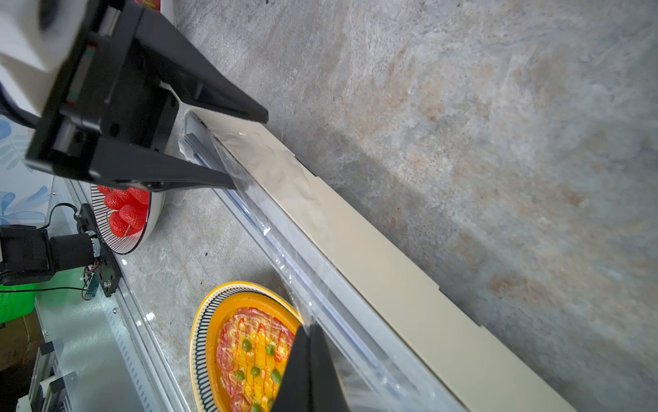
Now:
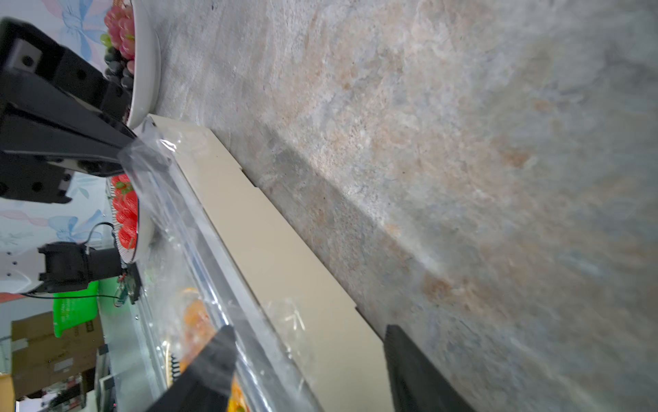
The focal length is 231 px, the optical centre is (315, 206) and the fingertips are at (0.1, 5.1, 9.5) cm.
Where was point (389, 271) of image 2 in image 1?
[459, 271]
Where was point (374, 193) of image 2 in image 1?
[451, 209]
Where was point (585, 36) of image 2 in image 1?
[631, 128]
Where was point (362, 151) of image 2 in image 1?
[443, 174]
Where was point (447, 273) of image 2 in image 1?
[511, 274]
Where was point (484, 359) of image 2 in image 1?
[534, 334]
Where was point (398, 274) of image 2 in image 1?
[467, 274]
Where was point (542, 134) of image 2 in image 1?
[594, 185]
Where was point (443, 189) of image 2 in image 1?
[515, 213]
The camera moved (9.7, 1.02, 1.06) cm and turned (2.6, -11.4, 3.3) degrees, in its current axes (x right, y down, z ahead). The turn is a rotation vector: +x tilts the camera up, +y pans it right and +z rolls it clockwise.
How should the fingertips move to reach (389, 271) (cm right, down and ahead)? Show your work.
In image 1: (459, 271)
Lens distortion: small
Corrected for the turn = (459, 271) rotated by (-2.6, 11.4, -3.3) degrees = (541, 283)
Disparity in x = 541 - 389 = 152 px
Pixels from centre = 541 - 315 = 226 px
Depth = (focal length * move right - pixels from centre * move ahead) / disparity = (231 * 9.7 - 226 * 1.06) / 152 = (2240.7 - 239.56) / 152 = 2001.14 / 152 = 13.2 cm
Right of the camera: about 4.3 cm
Down from the camera: about 3.5 cm
Offset = (right, down, depth) - fingertips = (4.3, 3.5, 13.2) - (0.1, 5.1, 9.5) = (4.2, -1.6, 3.7) cm
Would closing now pinch that exact spot? no
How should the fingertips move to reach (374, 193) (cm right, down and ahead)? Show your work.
In image 1: (451, 209)
Lens distortion: small
Corrected for the turn = (451, 209) rotated by (-2.6, 11.4, -3.3) degrees = (523, 210)
Disparity in x = 523 - 374 = 149 px
Pixels from centre = 523 - 315 = 208 px
Depth = (focal length * move right - pixels from centre * move ahead) / disparity = (231 * 9.7 - 208 * 1.06) / 149 = (2240.7 - 220.48) / 149 = 2020.22 / 149 = 13.6 cm
Right of the camera = (x - centre x) * depth / focal length = (374 - 315) * 13.6 / 231 = 3.5 cm
Down from the camera = (y - centre y) * depth / focal length = (193 - 206) * 13.6 / 231 = -0.8 cm
Offset = (right, down, depth) - fingertips = (3.5, -0.8, 13.6) - (0.1, 5.1, 9.5) = (3.4, -5.9, 4.1) cm
Would closing now pinch that exact spot? no
